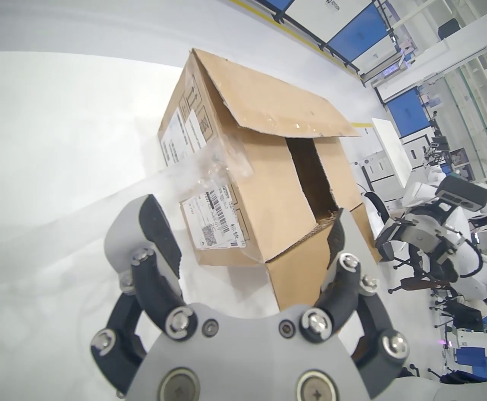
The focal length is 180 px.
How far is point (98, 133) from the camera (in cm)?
25.5
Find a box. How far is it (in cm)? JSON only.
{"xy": [278, 181], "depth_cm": 21.9}
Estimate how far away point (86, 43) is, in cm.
82.6
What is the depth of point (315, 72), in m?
2.79
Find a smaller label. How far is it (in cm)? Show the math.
Position in the image: (210, 213)
Edge pixels: (204, 193), (221, 248)
Apparent size = √((221 − 204)² + (248 − 193)²) = 58 px
Physical size ≈ 6.9 cm
Depth = focal length × physical size ÷ apparent size = 180 × 6.9 ÷ 58 = 21.4 cm
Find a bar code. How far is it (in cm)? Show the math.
Position in the image: (223, 226)
Edge pixels: (210, 191), (226, 232)
Apparent size = √((226 − 210)² + (232 − 191)²) = 44 px
Physical size ≈ 5.0 cm
Depth = focal length × physical size ÷ apparent size = 180 × 5.0 ÷ 44 = 20.5 cm
